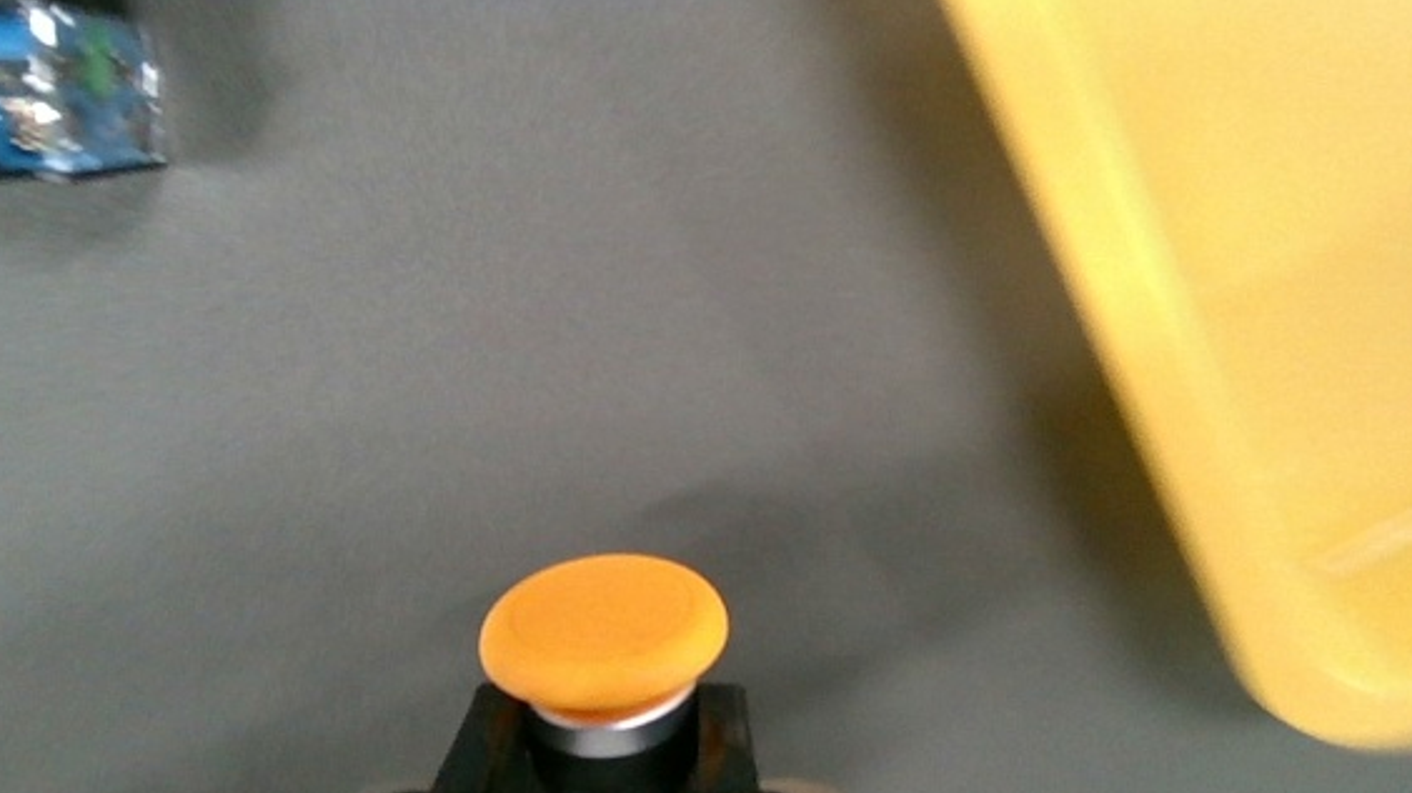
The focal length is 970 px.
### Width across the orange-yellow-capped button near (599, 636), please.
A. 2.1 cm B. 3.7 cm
B.

